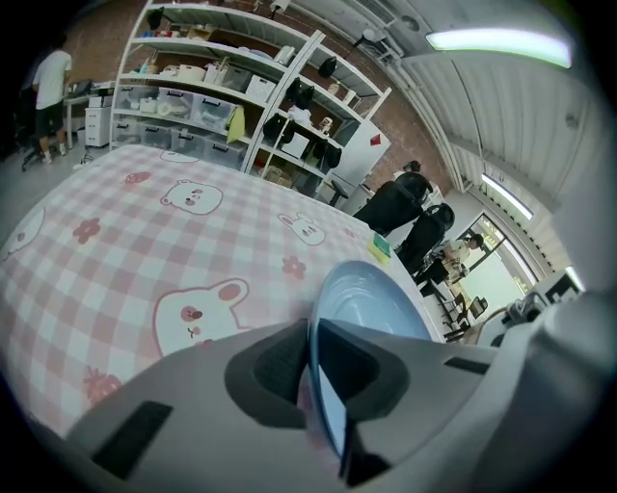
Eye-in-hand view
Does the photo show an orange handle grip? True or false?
false
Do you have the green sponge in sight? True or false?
true
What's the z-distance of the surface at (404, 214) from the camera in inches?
I'd estimate 35.2 in.
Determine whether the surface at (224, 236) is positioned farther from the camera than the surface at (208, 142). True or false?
false
